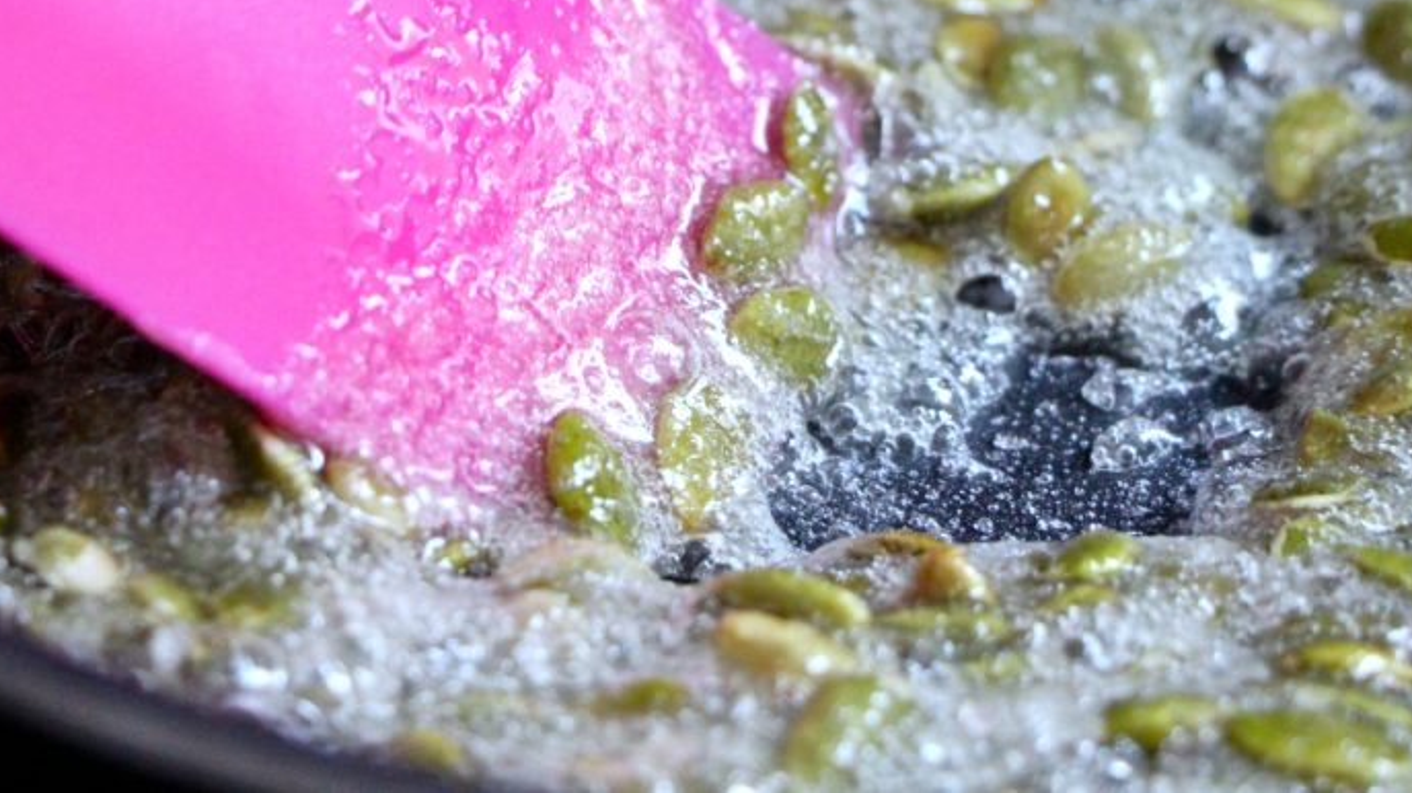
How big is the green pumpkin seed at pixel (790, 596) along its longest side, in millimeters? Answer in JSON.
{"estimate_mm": 11}

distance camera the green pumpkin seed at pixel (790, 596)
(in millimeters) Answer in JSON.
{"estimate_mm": 254}

